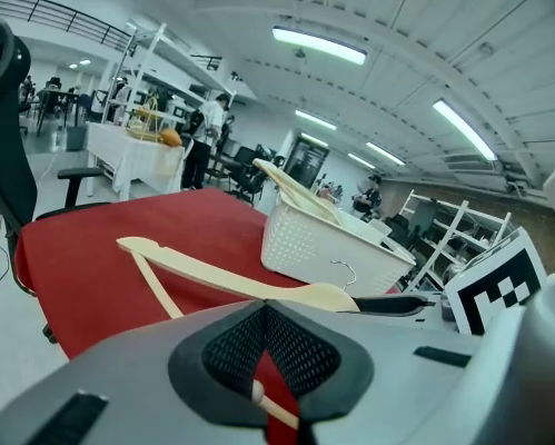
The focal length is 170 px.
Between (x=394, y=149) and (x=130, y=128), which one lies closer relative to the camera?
(x=130, y=128)

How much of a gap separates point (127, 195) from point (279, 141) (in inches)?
182.51

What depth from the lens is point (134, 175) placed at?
1.017 m

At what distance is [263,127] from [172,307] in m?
5.650

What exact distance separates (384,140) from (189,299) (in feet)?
18.531

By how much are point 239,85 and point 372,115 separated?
13.898ft

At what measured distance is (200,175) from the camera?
96.80 inches

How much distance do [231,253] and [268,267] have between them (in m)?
0.081

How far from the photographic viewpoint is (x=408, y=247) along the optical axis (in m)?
3.124

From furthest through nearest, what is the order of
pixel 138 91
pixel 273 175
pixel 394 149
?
pixel 394 149
pixel 138 91
pixel 273 175

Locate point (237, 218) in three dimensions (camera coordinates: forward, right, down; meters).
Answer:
(0.505, -0.122, -0.011)

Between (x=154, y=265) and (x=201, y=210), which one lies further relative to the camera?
(x=201, y=210)

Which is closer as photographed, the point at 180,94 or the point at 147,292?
the point at 147,292

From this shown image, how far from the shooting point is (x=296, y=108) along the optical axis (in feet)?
14.958

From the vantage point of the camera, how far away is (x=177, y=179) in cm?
151.6

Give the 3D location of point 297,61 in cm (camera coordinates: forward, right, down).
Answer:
(244.8, 43.3, -304.3)

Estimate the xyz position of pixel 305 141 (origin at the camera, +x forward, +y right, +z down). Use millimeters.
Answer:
(4888, 883, -2486)

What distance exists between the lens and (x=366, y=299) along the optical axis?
203 mm

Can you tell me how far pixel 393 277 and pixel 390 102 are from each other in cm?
362.1

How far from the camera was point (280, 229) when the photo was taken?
29.8 cm

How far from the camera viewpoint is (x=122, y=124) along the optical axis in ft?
4.074

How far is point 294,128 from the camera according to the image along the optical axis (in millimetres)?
4769

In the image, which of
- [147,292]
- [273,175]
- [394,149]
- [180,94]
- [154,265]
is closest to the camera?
[147,292]
